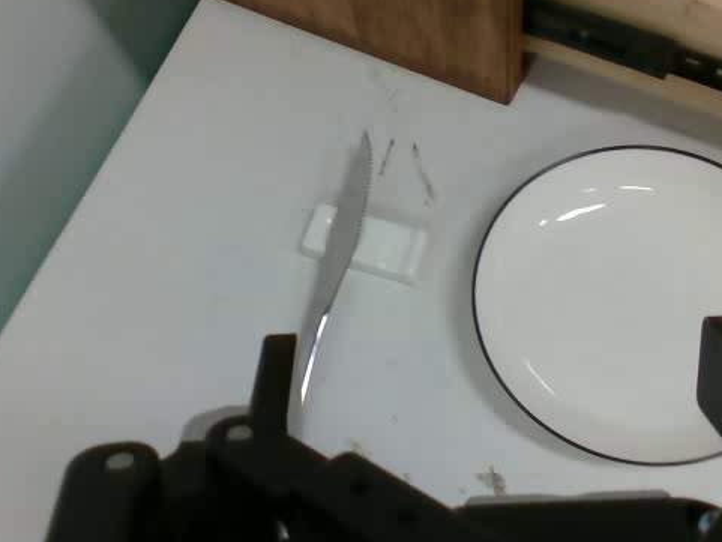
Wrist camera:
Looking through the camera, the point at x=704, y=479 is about 483mm away.
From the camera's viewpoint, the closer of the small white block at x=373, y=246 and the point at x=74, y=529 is the point at x=74, y=529.
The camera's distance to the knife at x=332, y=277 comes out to 550mm.
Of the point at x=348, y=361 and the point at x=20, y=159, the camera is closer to the point at x=348, y=361.
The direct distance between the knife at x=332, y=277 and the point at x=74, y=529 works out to 440mm.
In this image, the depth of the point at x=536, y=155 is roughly 565mm.
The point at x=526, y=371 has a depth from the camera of 501mm.
